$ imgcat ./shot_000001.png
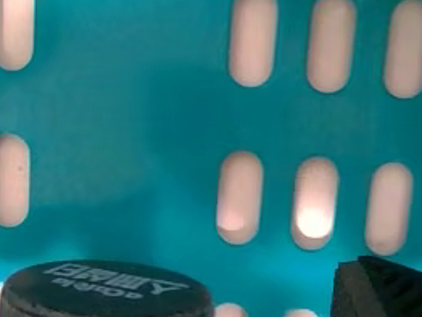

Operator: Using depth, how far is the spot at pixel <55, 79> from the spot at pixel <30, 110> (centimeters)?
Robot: 1.0
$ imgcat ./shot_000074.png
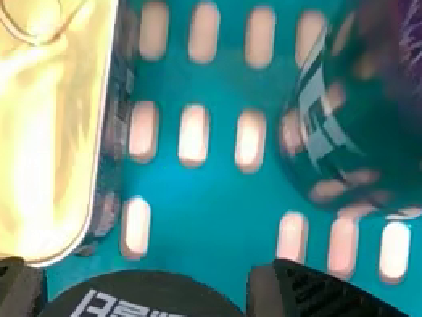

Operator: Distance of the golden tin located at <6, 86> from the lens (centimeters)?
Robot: 17.9
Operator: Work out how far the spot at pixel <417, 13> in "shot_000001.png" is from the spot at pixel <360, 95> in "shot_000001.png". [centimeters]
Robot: 2.2
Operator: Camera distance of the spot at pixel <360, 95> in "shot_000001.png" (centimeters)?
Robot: 15.0
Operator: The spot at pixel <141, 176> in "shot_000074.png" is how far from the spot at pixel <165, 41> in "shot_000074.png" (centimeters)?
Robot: 4.9
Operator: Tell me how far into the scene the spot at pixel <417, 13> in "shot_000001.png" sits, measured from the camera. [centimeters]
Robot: 14.9
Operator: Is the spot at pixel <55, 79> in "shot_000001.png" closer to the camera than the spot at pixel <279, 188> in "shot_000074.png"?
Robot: Yes
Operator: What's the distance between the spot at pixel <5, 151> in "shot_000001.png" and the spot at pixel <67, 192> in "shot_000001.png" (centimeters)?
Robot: 1.7
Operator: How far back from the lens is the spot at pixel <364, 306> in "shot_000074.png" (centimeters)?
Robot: 10.6
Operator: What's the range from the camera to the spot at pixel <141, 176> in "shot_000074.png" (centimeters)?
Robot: 22.3
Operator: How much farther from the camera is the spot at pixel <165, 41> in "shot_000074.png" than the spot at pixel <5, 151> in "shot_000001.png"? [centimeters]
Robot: 7.8
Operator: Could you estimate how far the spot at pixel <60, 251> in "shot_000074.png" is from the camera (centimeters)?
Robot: 17.3
